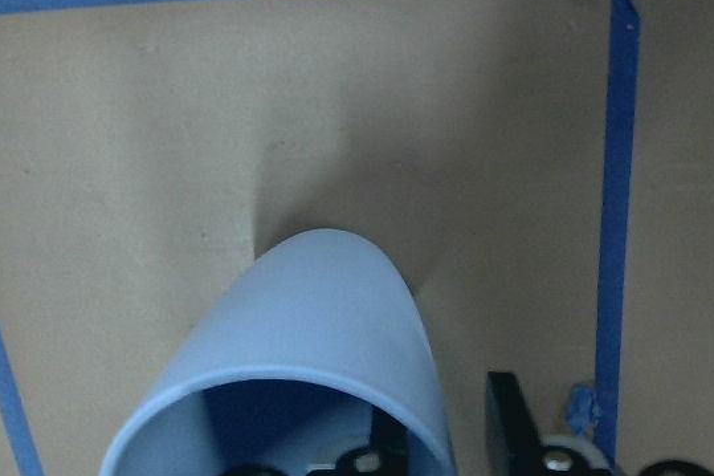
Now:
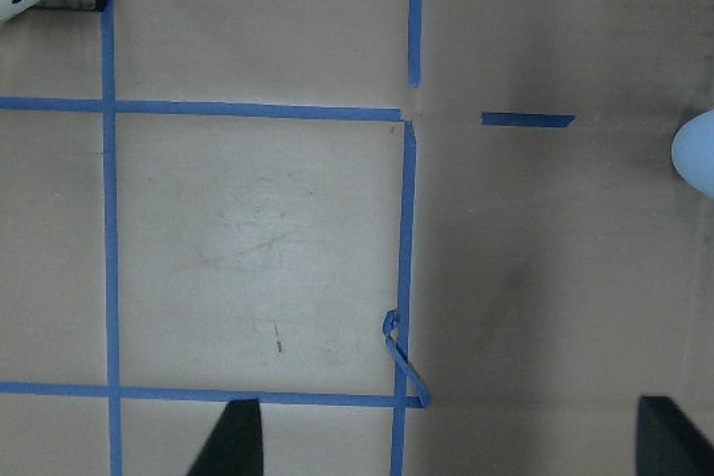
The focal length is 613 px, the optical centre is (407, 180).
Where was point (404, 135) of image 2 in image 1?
[610, 5]
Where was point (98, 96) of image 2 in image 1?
out of view
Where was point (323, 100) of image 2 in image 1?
out of view
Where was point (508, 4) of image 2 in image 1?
out of view
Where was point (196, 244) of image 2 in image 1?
[162, 293]
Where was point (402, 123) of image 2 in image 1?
out of view
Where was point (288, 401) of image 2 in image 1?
out of view
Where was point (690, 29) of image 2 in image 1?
out of view
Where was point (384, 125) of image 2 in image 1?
out of view
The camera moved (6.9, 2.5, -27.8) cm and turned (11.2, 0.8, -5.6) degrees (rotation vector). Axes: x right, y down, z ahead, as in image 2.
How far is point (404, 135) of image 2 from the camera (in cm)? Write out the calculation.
In image 1: (610, 5)
Lens distortion: small
Without the rotation = (610, 5) rotated by (-11.2, -0.8, 5.6) degrees = (604, 149)
Parallax in x = 604 - 404 = 200 px
Pixels from centre = 604 - 407 = 197 px
Depth = (focal length × move right - pixels from centre × move ahead) / parallax = (613 × 6.9 - 197 × (-27.8)) / 200 = (4229.7 - (-5476.6)) / 200 = 9706.3 / 200 = 48.5 cm
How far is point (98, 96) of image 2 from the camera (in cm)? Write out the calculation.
In image 1: out of view, so can't triangulate
Estimated depth ≈ 48.2 cm
